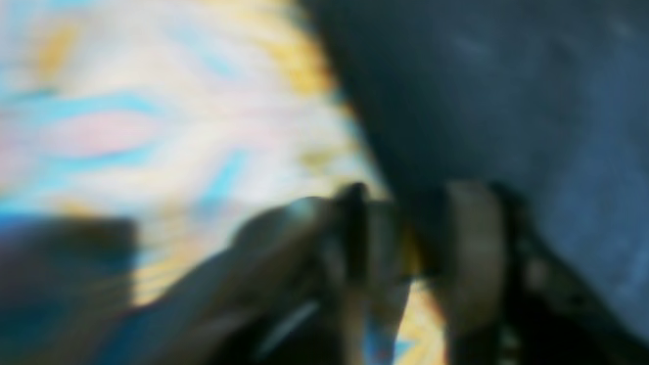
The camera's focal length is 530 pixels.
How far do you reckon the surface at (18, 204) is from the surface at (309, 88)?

approx. 0.063 metres

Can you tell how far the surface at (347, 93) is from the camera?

approx. 0.135 metres

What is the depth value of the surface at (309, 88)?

approx. 0.132 metres

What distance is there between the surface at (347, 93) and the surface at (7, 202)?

approx. 0.073 metres

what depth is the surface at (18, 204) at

approx. 0.112 metres

